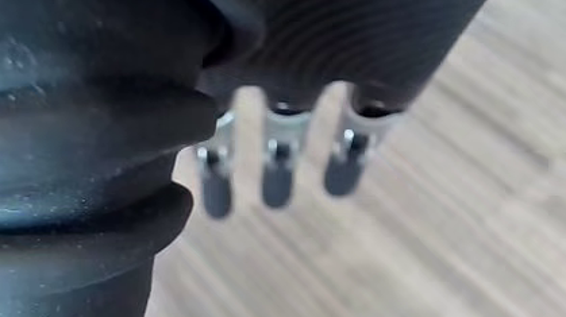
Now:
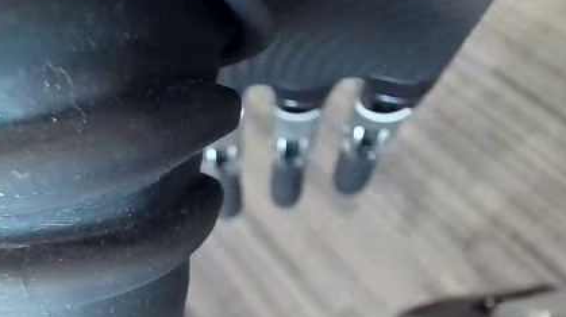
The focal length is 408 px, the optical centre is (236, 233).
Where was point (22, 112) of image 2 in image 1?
moved
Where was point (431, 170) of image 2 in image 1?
[201, 281]
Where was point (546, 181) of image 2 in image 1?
[286, 301]
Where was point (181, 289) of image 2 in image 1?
on the gripper
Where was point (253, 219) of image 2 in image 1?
hidden
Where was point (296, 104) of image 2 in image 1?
on the gripper
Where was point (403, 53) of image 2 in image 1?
on the gripper
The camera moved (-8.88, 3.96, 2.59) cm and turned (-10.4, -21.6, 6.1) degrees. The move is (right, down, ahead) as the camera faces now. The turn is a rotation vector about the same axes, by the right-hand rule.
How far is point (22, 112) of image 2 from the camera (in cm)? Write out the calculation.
Same point in image 1: it moved, so can't triangulate
Depth by eye ~ 4.7 cm
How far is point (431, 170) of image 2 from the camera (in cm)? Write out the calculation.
Same point in image 1: (201, 281)
Lens distortion: small
Without the rotation = (201, 281) rotated by (10.4, 21.6, -6.1) degrees = (360, 201)
Disparity in x = 360 - 431 = -71 px
Pixels from centre = 360 - 236 = 124 px
Depth = (focal length * move right - pixels from centre * move ahead) / disparity = (408 * (-8.88) - 124 * 2.59) / (-71) = (-3623.04 - 321.16) / (-71) = -3944.2 / (-71) = 55.6 cm
